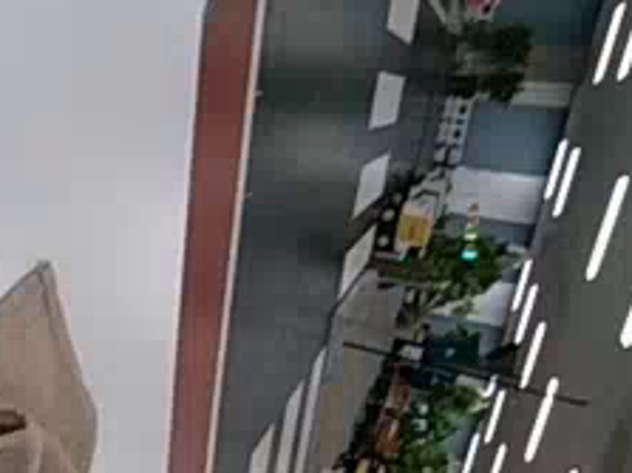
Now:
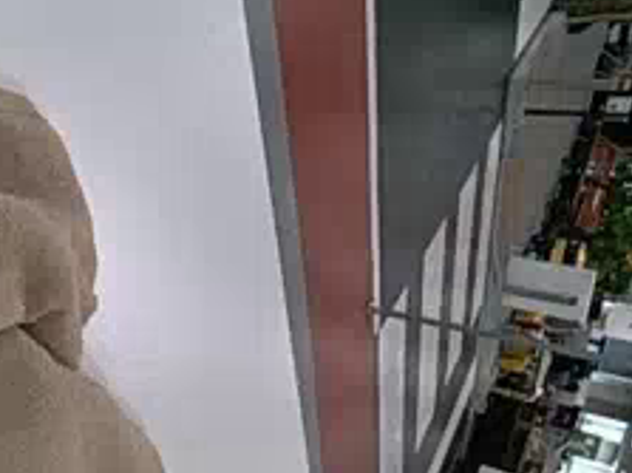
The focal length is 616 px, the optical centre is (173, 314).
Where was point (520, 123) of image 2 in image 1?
[338, 352]
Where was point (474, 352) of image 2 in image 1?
out of view
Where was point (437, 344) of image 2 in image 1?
out of view
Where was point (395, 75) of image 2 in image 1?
[247, 291]
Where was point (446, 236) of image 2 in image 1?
[272, 441]
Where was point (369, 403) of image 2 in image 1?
out of view
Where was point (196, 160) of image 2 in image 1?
[132, 335]
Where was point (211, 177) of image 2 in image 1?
[139, 351]
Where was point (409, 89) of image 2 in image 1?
[257, 305]
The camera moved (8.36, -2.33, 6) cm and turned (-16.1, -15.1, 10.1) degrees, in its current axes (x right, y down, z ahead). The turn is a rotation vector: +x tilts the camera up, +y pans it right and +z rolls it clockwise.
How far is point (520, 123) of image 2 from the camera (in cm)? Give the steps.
Match in image 1: (338, 352)
Lens distortion: small
Without the rotation = (338, 352) rotated by (16.1, 15.1, -10.1) degrees = (527, 120)
Disparity in x = 527 − 520 = 7 px, too small to triangulate
Depth by eye ≈ 635.5 cm
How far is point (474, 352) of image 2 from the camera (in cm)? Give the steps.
Match in image 1: out of view, so can't triangulate
Depth by eye ≈ 700.7 cm
